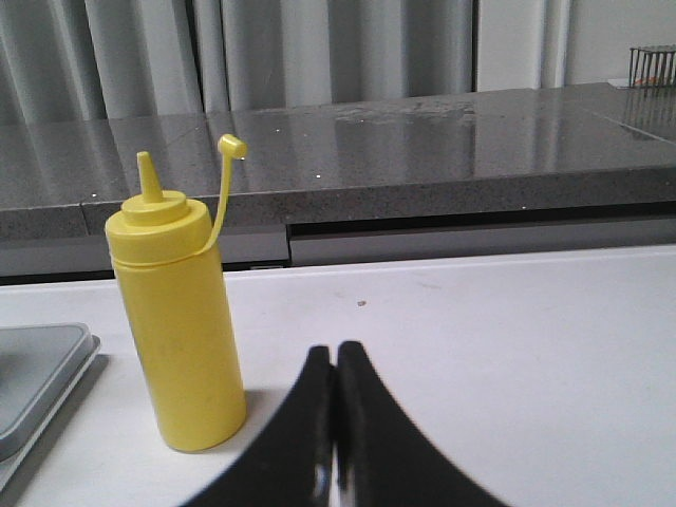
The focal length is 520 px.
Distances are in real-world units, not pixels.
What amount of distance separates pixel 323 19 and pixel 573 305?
833 mm

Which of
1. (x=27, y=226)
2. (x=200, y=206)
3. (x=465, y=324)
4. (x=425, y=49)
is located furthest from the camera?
(x=425, y=49)

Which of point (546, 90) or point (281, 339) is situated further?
point (546, 90)

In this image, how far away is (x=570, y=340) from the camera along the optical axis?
1.452ft

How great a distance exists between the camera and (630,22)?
1.058m

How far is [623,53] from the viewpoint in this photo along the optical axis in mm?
1078

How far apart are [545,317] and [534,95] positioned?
65.4 cm

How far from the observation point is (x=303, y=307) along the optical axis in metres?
0.529

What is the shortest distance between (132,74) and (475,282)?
95.1 centimetres

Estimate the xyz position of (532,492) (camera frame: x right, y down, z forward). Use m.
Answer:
(0.117, 0.148, 0.310)

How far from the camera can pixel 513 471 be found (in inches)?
12.78

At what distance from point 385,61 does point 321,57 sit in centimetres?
14.0

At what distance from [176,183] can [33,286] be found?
0.207 metres

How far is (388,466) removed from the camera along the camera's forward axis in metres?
0.069

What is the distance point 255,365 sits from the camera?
1.462ft

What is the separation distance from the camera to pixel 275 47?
3.795 feet

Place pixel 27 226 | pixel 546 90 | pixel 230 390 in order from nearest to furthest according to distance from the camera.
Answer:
pixel 230 390 < pixel 27 226 < pixel 546 90

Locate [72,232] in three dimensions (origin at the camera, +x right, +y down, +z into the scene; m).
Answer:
(-0.299, -0.010, 0.598)

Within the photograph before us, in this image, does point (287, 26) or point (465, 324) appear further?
point (287, 26)

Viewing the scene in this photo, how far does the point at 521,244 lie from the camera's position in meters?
0.607

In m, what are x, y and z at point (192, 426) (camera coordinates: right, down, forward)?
(-0.095, 0.123, 0.350)

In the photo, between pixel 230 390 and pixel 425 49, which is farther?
pixel 425 49

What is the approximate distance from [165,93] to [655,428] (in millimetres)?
1089
